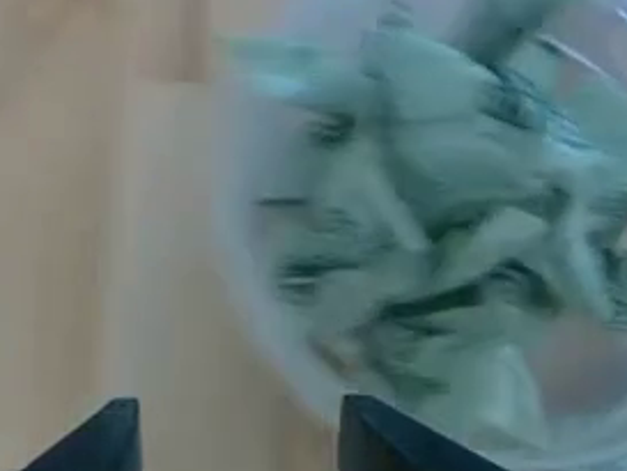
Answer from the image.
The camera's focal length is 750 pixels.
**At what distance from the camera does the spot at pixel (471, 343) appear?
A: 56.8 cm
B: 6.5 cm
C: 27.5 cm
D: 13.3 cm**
D

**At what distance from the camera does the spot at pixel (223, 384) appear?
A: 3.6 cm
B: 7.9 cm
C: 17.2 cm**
C

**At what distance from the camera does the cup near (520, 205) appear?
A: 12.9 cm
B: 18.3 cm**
A

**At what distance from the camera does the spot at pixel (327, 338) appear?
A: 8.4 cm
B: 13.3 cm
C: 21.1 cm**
B

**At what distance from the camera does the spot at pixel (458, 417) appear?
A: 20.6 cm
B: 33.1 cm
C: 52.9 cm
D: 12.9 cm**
D

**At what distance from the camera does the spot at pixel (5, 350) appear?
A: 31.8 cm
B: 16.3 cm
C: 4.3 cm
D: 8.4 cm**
B

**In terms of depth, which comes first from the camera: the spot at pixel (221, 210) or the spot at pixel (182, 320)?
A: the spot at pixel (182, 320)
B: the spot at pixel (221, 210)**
B

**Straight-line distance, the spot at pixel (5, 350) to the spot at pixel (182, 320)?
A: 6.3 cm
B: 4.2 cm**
B

